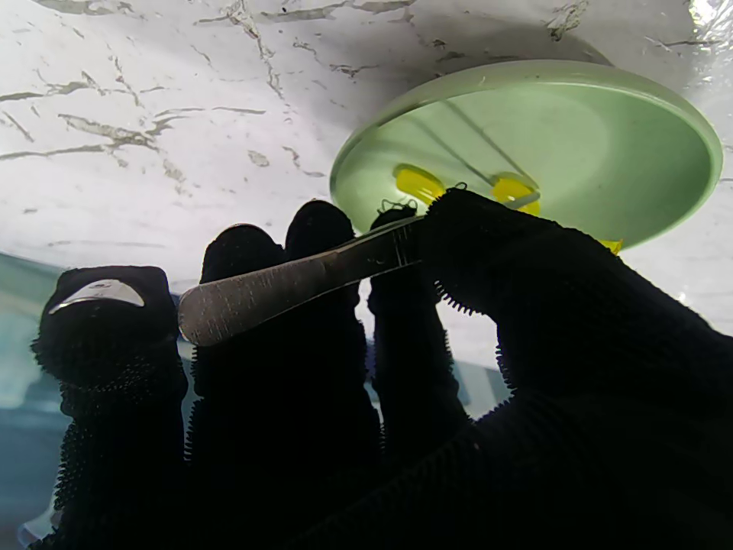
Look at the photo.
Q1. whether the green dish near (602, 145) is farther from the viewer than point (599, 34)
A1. yes

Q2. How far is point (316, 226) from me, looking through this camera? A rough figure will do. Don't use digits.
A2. twelve centimetres

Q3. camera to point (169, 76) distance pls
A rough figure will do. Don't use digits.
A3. twelve centimetres

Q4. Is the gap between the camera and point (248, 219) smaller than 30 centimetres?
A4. yes

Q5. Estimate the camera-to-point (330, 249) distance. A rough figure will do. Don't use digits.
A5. eleven centimetres

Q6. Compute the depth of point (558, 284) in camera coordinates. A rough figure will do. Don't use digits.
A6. seven centimetres

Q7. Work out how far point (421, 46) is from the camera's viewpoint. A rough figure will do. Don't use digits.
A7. ten centimetres

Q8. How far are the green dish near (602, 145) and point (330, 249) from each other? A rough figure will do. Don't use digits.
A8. eight centimetres

